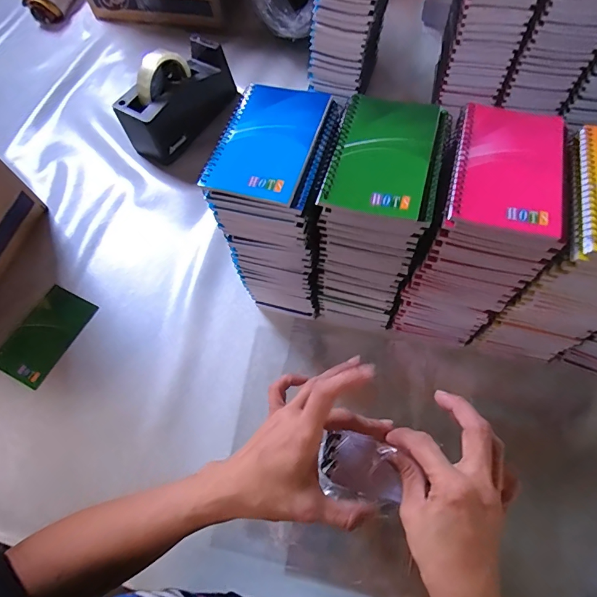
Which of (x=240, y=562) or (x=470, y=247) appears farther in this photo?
(x=240, y=562)

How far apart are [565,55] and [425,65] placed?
220 millimetres

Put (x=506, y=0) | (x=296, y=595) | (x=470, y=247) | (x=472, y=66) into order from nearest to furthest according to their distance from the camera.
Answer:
(x=470, y=247) < (x=296, y=595) < (x=506, y=0) < (x=472, y=66)

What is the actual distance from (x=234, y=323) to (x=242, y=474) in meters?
0.264

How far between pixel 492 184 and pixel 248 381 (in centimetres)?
34.6

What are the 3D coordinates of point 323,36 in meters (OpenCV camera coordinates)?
(0.038, -0.395, 0.593)

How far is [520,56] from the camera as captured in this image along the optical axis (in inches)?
21.77

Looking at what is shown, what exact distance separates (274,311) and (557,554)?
40.7 cm

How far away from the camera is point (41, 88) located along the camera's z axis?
0.733 meters

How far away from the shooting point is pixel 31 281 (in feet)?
1.928

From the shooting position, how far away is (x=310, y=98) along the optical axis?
0.372m

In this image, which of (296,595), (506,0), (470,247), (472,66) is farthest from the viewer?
(472,66)

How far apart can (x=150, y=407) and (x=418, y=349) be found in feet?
1.144

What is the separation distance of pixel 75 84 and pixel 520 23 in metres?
0.732

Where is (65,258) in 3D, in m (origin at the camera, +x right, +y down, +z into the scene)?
(-0.344, -0.059, 0.583)

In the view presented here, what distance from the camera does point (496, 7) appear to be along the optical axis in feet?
1.678

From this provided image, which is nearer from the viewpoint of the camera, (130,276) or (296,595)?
(296,595)

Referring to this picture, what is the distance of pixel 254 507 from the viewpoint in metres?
0.285

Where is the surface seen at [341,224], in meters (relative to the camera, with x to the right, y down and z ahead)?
(0.038, -0.065, 0.345)

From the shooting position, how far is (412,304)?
0.434 meters

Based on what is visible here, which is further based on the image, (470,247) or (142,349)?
(142,349)

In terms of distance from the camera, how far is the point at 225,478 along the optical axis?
29.9cm

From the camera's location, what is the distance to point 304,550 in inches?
16.57
